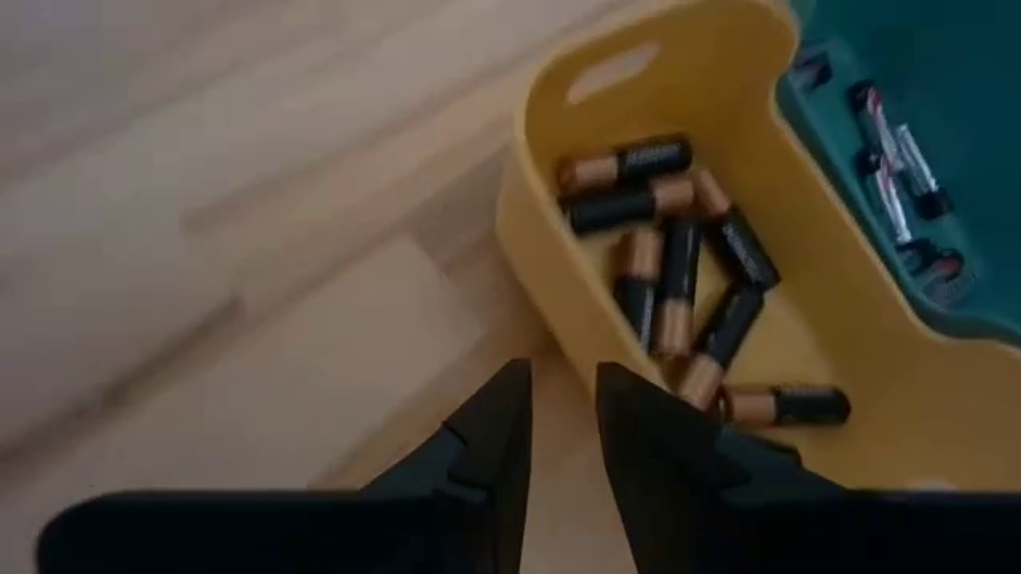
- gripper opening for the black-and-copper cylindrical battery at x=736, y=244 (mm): 15
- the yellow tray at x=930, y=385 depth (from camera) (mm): 166
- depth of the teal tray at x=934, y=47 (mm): 216
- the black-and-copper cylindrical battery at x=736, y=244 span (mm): 47
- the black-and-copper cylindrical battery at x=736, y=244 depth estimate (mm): 182
